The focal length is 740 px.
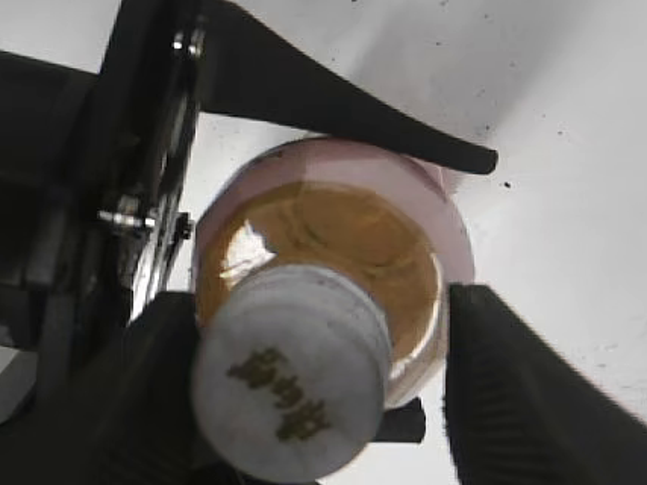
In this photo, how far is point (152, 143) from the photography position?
6.28 inches

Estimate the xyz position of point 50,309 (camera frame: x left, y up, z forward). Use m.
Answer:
(0.056, -0.014, 0.155)

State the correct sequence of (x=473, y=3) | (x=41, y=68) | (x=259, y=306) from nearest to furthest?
(x=259, y=306)
(x=41, y=68)
(x=473, y=3)

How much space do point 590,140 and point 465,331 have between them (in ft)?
0.722

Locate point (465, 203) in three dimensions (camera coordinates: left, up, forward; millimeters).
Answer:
(-60, 16, 313)

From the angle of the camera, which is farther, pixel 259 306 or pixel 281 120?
pixel 281 120

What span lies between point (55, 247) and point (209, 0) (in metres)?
0.065

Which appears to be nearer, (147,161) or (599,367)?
(147,161)

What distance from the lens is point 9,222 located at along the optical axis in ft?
0.453

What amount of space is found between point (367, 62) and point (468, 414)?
0.221m

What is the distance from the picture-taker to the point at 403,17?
29.8 centimetres

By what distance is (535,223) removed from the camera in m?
0.311

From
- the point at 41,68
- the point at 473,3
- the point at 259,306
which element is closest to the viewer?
the point at 259,306

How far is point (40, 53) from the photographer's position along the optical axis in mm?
323

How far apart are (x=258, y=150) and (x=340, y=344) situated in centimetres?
22.5

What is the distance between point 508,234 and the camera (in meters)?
0.313

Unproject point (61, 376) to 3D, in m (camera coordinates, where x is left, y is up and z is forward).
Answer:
(0.057, -0.029, 0.165)

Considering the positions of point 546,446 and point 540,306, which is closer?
point 546,446

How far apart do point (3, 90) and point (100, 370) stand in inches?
3.19

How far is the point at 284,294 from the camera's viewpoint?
10.8 centimetres

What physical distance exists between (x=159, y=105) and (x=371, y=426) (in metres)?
0.088

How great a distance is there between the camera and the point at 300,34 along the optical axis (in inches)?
12.02

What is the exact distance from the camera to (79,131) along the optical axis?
148 mm
